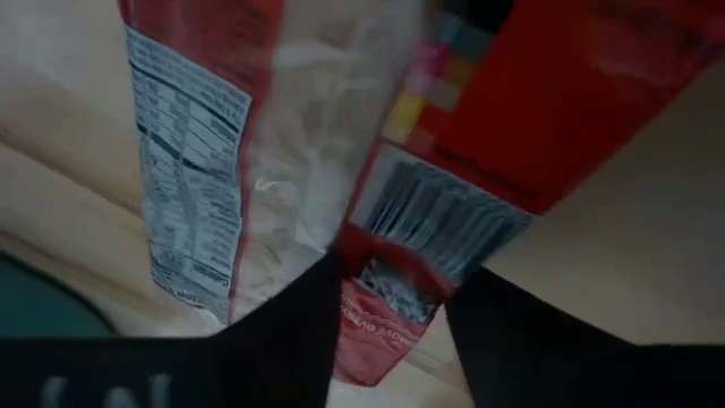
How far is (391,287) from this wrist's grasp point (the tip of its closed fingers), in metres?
0.010

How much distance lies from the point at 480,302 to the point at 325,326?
0.033 metres

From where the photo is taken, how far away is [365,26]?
6.7 centimetres

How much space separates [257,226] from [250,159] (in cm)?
2.1

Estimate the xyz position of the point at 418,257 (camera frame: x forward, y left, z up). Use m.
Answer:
(0.092, -0.013, -0.013)

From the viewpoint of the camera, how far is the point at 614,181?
0.263ft

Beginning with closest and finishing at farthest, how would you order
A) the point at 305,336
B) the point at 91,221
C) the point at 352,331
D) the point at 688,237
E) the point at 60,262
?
the point at 305,336 < the point at 688,237 < the point at 352,331 < the point at 91,221 < the point at 60,262

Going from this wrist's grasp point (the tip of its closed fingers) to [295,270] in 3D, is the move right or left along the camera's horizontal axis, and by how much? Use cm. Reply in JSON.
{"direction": "left", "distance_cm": 3.2}

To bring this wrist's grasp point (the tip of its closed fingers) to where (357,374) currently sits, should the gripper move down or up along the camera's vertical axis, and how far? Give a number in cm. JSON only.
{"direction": "down", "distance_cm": 4.5}

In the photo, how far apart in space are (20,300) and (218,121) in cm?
20.3

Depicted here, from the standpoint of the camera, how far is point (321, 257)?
4.18 inches

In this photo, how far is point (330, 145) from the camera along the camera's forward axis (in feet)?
0.275

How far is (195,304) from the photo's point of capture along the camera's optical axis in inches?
5.81

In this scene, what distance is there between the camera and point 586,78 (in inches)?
2.37

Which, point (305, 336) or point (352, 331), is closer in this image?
point (305, 336)

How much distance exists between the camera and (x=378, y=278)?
0.326 ft

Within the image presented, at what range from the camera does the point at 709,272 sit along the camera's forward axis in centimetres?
8.8

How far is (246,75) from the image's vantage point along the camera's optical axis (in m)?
0.079

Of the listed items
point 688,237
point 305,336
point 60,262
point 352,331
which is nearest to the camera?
point 305,336

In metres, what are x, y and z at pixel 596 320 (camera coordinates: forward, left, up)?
(0.106, -0.068, -0.033)

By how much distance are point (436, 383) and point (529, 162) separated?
0.363 feet

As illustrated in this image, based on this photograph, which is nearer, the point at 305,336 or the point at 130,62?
the point at 305,336

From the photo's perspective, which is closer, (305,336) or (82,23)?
(305,336)

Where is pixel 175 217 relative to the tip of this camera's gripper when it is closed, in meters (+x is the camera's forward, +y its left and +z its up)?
(0.005, 0.070, 0.016)

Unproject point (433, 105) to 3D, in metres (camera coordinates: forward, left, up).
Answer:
(0.069, -0.013, 0.019)

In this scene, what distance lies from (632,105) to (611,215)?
0.105 feet

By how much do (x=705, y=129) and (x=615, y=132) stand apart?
20 mm
